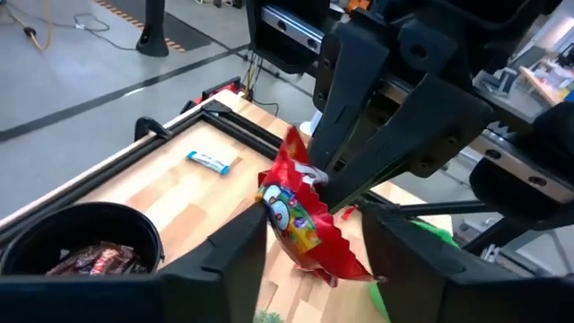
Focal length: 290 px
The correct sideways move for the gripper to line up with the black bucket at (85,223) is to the left.
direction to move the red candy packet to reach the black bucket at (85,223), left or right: left
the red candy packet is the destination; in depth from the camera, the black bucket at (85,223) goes closer
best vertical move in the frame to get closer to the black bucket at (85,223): down
